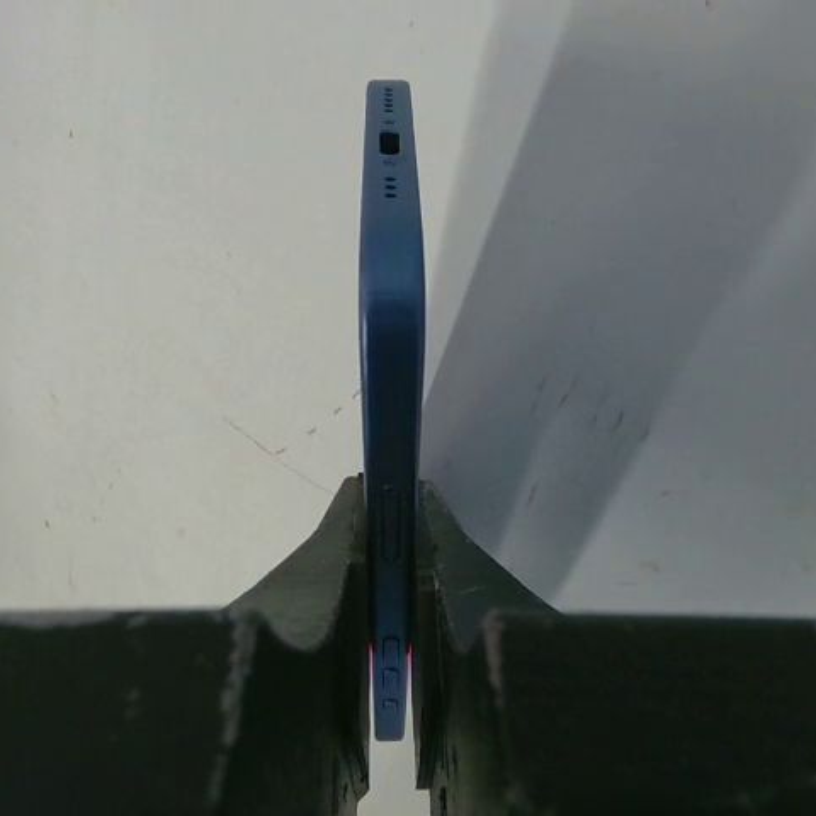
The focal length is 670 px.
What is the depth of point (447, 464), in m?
0.202
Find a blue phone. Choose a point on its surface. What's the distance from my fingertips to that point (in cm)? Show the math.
Where the fingertips would meet: pixel (395, 487), depth ≈ 14.9 cm
Blue phone: pixel (390, 238), depth ≈ 8.5 cm
Ahead = object depth - fingertip depth = 8.5 - 14.9 = -6.4 cm
Right of the fingertips ≈ 0.0 cm
Down from the fingertips ≈ -3.9 cm
Straight-line distance = √(ahead² + right² + down²) = √((-6.4)² + 0.0² + (-3.9)²) = 7.5 cm
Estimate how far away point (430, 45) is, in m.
0.174
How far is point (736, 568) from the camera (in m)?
0.158
